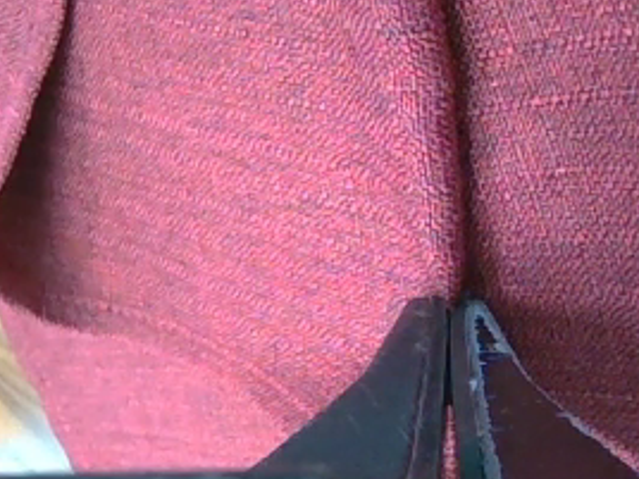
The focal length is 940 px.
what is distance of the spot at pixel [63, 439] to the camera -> Depth: 288 mm.
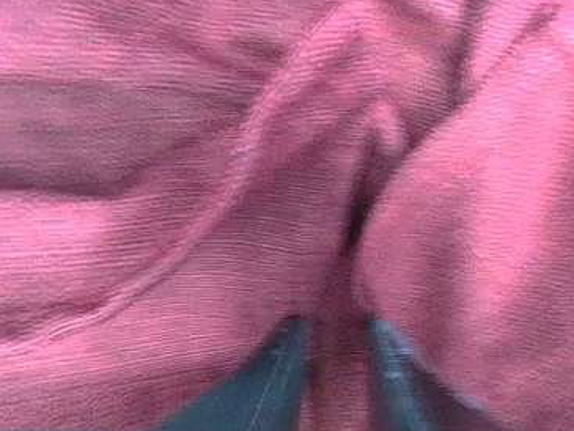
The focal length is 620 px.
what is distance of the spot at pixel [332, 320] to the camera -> Depth: 135 mm.
